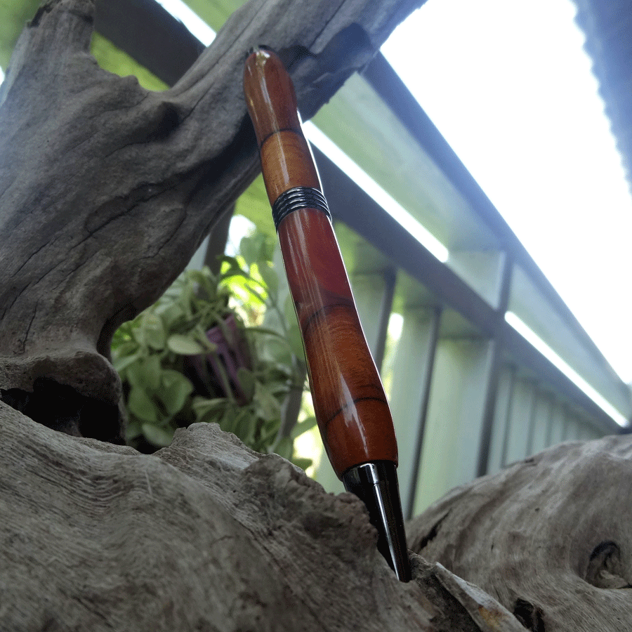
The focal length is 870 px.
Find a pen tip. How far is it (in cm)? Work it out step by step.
Location: (383, 510)
Opposite edges: (366, 463), (406, 580)
Size in the image = sqrt((406 - 366)^2 + (580 - 463)^2) = 124 px
Actual size: about 2.4 cm
Distance from the camera = focal length * actual size / size in the image = 870 * 2.4 / 124 = 16.8 cm
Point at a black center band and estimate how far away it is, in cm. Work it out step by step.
Location: (298, 203)
Opposite edges: (272, 208), (324, 197)
Size in the image = sqrt((324 - 272)^2 + (208 - 197)^2) = 53 px
Actual size: about 1.2 cm
Distance from the camera = focal length * actual size / size in the image = 870 * 1.2 / 53 = 19.7 cm
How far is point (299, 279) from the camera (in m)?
0.190
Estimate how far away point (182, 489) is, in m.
0.156
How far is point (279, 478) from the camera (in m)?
0.159
